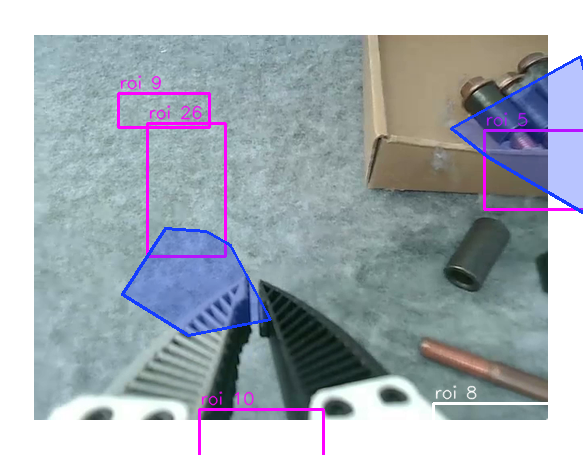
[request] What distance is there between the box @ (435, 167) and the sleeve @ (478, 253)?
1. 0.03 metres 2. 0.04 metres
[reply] 2.
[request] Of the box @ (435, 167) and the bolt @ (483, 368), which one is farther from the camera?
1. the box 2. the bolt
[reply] 1.
